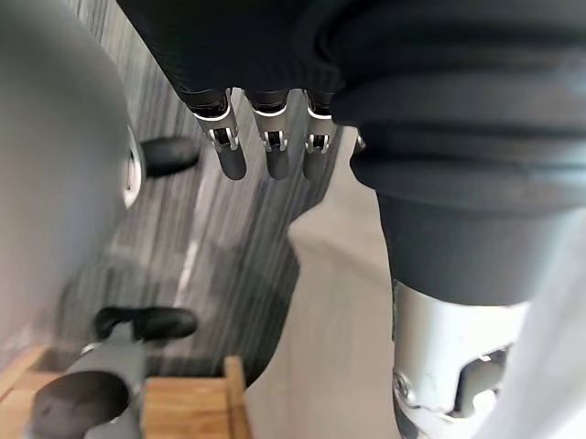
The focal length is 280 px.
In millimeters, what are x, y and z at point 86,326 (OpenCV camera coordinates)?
(-438, 203, 568)

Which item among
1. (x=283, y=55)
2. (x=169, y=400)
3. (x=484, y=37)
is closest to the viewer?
(x=484, y=37)

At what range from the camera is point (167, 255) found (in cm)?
58.6

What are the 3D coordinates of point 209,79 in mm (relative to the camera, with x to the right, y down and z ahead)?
(-29, -47, 88)

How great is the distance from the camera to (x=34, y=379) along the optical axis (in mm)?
506

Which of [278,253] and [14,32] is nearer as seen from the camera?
[14,32]

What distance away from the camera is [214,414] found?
50.7cm

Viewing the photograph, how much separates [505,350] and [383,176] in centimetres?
5.3

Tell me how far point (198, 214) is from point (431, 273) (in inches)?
22.80

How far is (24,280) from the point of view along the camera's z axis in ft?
0.585

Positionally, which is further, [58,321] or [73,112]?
[58,321]

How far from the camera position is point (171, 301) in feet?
1.987

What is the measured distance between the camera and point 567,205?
5.1 centimetres

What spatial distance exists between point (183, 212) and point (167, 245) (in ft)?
0.256

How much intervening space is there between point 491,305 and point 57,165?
0.786 feet

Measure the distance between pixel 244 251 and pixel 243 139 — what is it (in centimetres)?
24.6

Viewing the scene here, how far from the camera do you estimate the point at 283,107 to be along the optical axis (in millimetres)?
150

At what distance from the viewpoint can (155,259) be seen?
0.580m

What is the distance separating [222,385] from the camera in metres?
0.576

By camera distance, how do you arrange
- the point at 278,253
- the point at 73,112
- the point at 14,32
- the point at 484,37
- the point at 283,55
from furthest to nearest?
the point at 278,253, the point at 73,112, the point at 14,32, the point at 283,55, the point at 484,37

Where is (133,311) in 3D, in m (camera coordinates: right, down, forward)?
(-0.352, 0.176, 0.586)

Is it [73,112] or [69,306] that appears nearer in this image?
[73,112]

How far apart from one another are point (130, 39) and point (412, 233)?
0.637m
